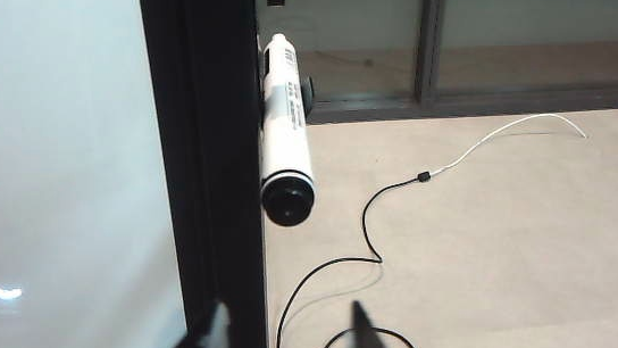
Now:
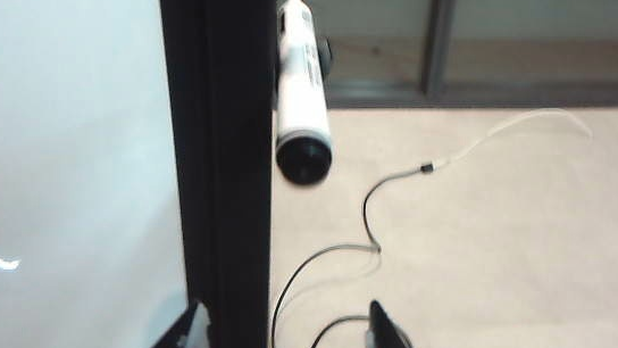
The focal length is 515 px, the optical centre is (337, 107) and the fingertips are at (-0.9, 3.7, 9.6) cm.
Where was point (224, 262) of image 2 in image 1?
[220, 289]
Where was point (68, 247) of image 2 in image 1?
[68, 278]
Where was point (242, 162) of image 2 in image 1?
[233, 195]
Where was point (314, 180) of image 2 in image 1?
[296, 220]
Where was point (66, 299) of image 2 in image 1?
[68, 326]
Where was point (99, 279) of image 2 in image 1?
[100, 306]
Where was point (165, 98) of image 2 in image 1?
[156, 135]
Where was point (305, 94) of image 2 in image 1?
[288, 136]
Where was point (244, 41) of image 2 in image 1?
[229, 88]
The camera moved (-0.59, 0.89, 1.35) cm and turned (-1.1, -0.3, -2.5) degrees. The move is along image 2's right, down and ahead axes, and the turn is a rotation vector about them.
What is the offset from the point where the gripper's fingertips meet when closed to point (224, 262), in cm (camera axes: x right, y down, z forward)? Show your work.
Match in image 1: (220, 289)
Lens distortion: small
With the camera's turn undone = (220, 289) rotated by (1.1, 0.3, 2.5) degrees = (216, 273)
Disparity in y = 273 - 262 = 11 px
Pixels from centre = 273 - 107 = 166 px
Depth = (focal length × move down - pixels from centre × move ahead) / disparity = (515 × 0.89 - 166 × 1.35) / 11 = (458.35 - 224.1) / 11 = 234.25 / 11 = 21.3 cm
Right of the camera = (x - centre x) × depth / focal length = (224 - 337) × 21.3 / 515 = -4.7 cm
Down from the camera = (y - centre y) × depth / focal length = (262 - 107) × 21.3 / 515 = 6.4 cm
Offset = (right, down, depth) - fingertips = (-4.7, 6.4, 21.3) - (-0.9, 3.7, 9.6) = (-3.8, 2.7, 11.7) cm
Is that point where the fingertips would close? no
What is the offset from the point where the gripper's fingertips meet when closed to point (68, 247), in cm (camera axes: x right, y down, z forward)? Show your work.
Match in image 1: (68, 278)
Lens distortion: small
With the camera's turn undone = (68, 278) rotated by (1.1, 0.3, 2.5) degrees = (66, 255)
Disparity in y = 255 - 247 = 8 px, too small to triangulate
Depth by eye ≈ 21.9 cm
Right of the camera = (x - centre x) × depth / focal length = (68 - 337) × 21.9 / 515 = -11.4 cm
Down from the camera = (y - centre y) × depth / focal length = (247 - 107) × 21.9 / 515 = 6.0 cm
Offset = (right, down, depth) - fingertips = (-11.4, 6.0, 21.9) - (-0.9, 3.7, 9.6) = (-10.5, 2.3, 12.3) cm
Is that point where the fingertips would close? no
